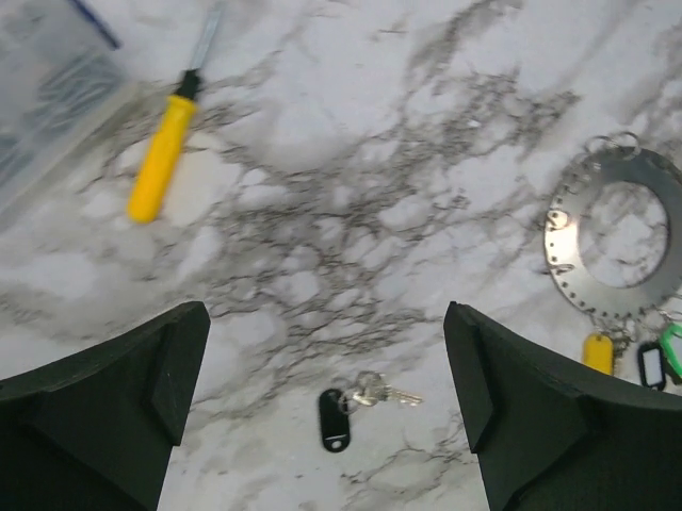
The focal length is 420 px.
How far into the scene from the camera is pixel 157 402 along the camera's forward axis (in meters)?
0.11

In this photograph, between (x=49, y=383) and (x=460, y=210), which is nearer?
(x=49, y=383)

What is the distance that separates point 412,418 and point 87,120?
0.956 ft

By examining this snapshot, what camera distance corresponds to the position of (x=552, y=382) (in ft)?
0.26

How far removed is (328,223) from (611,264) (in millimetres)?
232

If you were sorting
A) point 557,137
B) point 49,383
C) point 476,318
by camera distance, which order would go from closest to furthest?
point 49,383
point 476,318
point 557,137

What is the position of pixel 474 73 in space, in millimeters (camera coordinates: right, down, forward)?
(95, -137, 304)

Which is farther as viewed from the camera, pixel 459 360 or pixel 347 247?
pixel 347 247

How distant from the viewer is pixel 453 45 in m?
0.30

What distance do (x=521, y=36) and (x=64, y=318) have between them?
37.7 cm

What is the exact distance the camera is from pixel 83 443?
80 mm

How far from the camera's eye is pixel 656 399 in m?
0.07

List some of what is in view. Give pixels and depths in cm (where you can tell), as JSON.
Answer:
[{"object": "yellow-handled screwdriver", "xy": [160, 160], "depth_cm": 25.8}, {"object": "clear plastic box", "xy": [48, 96]}, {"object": "ring", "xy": [562, 256]}]

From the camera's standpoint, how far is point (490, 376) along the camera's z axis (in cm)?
10.8

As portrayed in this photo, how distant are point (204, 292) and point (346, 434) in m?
0.15

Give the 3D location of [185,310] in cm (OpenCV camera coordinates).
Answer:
(-5.0, 1.6, 13.2)

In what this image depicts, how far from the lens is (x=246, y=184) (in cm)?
28.2

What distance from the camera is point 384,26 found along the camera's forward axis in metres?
0.29
